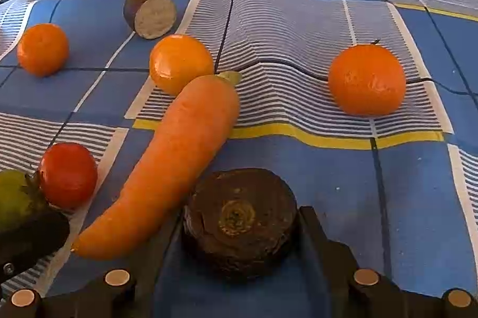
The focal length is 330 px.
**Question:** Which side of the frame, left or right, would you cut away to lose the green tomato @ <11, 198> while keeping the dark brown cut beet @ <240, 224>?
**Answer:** left

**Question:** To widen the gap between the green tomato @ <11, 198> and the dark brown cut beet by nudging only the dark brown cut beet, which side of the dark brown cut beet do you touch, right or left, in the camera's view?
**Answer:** left

